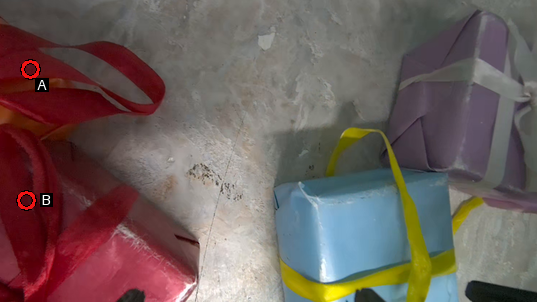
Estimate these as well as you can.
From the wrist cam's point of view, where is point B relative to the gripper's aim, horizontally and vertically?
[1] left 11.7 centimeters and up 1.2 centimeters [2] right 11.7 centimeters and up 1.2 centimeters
[1]
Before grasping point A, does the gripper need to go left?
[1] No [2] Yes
[2]
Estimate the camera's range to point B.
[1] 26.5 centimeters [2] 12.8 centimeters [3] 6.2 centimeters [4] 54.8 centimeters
[2]
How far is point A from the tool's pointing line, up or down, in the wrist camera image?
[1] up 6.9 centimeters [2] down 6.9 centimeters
[1]
